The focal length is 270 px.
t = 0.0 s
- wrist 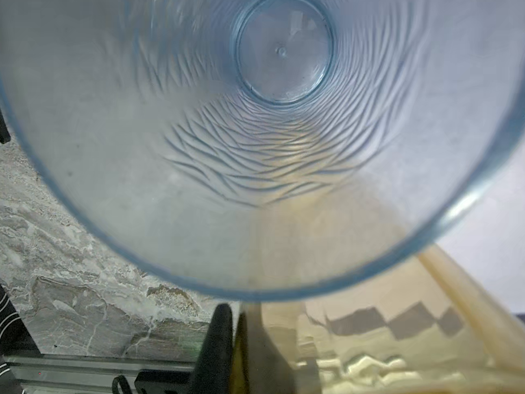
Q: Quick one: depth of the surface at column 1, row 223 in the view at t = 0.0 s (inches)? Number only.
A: 10.3
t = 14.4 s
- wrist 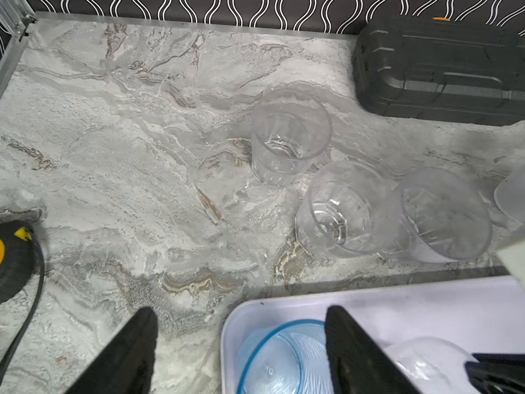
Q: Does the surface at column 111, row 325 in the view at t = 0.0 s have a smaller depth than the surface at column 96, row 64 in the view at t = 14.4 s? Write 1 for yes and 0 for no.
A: 1
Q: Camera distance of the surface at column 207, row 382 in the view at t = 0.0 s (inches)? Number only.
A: 2.6
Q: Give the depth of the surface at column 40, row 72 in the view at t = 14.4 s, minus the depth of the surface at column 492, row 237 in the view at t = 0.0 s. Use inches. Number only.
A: 6.3
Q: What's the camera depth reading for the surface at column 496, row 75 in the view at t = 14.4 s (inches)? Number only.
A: 14.8
